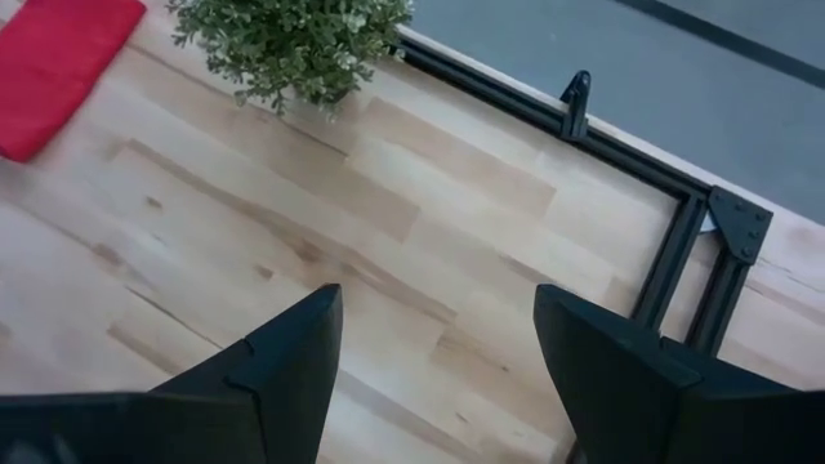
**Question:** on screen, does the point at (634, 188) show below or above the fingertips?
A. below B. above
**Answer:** B

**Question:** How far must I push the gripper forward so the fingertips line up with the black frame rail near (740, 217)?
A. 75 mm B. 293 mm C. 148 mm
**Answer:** B

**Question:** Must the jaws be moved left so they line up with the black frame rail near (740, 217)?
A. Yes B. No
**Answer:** B

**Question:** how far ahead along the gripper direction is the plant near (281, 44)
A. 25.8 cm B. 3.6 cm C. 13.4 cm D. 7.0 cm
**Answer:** A

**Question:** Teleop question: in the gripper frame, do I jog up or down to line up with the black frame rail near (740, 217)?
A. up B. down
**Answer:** B

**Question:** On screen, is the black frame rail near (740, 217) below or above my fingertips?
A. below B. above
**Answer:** B

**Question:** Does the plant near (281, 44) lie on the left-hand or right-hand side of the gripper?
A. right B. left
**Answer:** B

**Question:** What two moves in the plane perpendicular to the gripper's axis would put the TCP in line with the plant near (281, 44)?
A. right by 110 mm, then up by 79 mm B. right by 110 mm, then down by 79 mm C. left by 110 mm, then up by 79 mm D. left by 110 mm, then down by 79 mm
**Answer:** C

